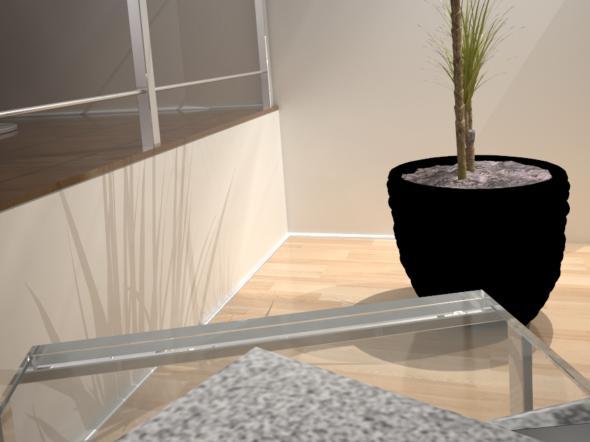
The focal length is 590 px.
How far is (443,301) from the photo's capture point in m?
0.54

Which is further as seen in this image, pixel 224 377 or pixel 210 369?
pixel 210 369

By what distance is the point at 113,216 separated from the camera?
1078 millimetres

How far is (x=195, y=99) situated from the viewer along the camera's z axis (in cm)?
202

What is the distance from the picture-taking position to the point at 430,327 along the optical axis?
50cm

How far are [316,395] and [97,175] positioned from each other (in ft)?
2.89

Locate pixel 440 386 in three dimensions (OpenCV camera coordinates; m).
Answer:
(0.10, 0.11, 0.42)

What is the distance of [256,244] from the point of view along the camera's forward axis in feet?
5.83

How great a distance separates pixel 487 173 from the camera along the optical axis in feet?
4.38

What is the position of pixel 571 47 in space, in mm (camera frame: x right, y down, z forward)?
(787, -491, 1640)

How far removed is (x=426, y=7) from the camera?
1715mm

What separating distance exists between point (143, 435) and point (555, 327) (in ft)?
4.18

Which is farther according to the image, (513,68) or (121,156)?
(513,68)

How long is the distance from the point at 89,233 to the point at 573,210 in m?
1.40

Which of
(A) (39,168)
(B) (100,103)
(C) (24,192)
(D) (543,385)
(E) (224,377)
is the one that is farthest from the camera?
(B) (100,103)

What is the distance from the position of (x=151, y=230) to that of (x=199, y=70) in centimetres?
95

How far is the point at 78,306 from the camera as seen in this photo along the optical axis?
100 centimetres

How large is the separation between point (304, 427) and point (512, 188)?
101 cm

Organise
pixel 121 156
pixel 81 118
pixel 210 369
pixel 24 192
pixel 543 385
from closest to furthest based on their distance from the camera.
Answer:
pixel 543 385
pixel 210 369
pixel 24 192
pixel 121 156
pixel 81 118

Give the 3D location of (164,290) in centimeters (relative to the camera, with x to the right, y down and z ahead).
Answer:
(-27, 14, 127)

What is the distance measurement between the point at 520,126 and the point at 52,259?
1370 millimetres

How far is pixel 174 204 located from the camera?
1.29 m
